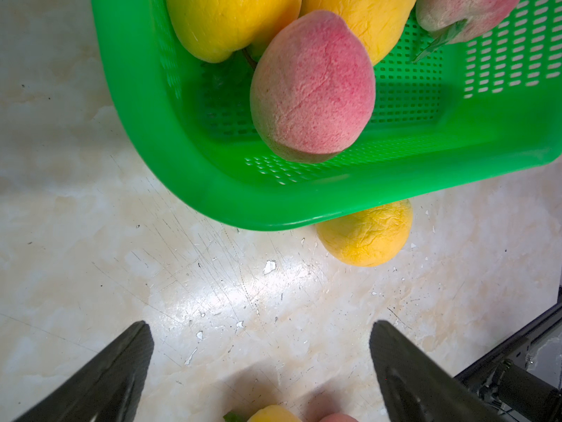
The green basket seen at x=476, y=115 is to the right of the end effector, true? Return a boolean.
true
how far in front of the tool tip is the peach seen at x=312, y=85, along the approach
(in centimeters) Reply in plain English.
The forward distance from the fingertips along the approach axis to the peach seen at x=312, y=85 is 6.0 cm.
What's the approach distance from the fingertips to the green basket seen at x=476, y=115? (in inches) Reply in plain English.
Along the gripper's pointing direction, the green basket seen at x=476, y=115 lies ahead of the fingertips by 8.3 in.
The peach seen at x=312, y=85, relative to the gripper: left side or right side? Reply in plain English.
To center on the peach seen at x=312, y=85, the arm must translate right.
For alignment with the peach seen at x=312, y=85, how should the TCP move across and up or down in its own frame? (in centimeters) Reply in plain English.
Aligning the claw with the peach seen at x=312, y=85 in the gripper's frame takes 2.6 cm right and 8.4 cm up.
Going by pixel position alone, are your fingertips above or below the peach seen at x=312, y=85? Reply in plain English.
The fingertips appear below the peach seen at x=312, y=85 in the picture.
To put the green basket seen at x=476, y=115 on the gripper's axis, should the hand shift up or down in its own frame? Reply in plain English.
For pointing at the green basket seen at x=476, y=115, the required vertical shift in the gripper frame is up.
